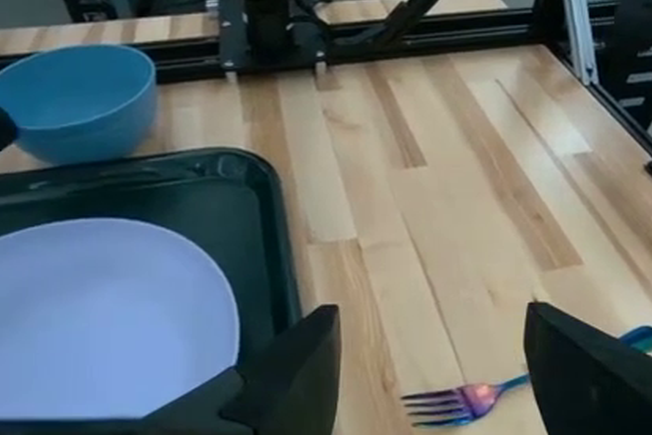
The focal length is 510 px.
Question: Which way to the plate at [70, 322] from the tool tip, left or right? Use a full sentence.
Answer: The plate at [70, 322] lies to the gripper's left.

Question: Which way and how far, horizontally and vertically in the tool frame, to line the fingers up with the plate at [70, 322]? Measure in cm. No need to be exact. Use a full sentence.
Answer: Aligning the claw with the plate at [70, 322] in the gripper's own frame takes 24 cm left and 12 cm down.

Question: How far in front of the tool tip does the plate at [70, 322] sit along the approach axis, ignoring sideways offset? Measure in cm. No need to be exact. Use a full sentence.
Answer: Along the tool axis, the plate at [70, 322] sits beyond the tool tip by 22 cm.

